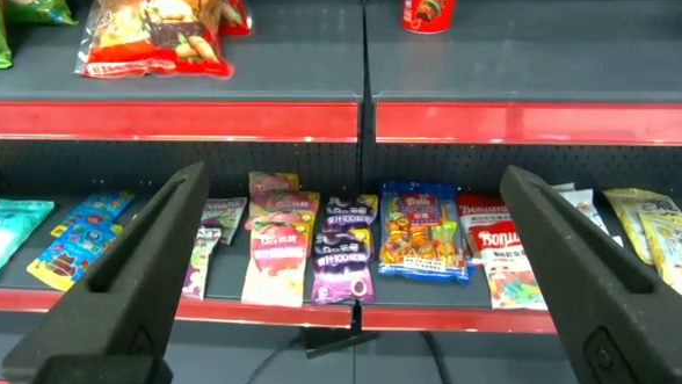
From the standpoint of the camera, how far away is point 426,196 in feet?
2.509

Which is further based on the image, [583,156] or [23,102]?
[583,156]

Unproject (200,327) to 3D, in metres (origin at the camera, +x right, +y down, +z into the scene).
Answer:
(-0.366, 0.352, 0.967)

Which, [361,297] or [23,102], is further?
[361,297]

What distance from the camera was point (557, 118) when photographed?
36.6 centimetres

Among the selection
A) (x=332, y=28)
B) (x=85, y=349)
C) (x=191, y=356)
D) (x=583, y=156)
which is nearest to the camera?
(x=85, y=349)

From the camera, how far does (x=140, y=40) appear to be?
40.9 cm

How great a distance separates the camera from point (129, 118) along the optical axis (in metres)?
0.391

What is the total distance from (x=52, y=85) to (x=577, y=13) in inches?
26.24

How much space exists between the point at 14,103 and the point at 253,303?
42.2 cm

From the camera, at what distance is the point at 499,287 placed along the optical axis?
0.643 m

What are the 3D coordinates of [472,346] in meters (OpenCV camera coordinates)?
(0.324, 0.382, 0.945)

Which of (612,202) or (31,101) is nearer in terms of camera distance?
(31,101)

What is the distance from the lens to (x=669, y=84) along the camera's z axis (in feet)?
1.236

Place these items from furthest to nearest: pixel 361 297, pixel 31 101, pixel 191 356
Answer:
pixel 191 356, pixel 361 297, pixel 31 101

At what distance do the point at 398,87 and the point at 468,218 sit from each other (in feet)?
1.399

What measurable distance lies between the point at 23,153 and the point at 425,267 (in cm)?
89.8

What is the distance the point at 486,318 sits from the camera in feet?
2.076

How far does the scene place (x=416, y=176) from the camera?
79.5cm

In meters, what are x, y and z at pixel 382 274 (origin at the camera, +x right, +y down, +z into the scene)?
(0.071, 0.144, 0.663)

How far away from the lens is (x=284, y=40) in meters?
0.487

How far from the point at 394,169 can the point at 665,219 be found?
1.686ft

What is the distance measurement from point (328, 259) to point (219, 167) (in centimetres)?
32.4
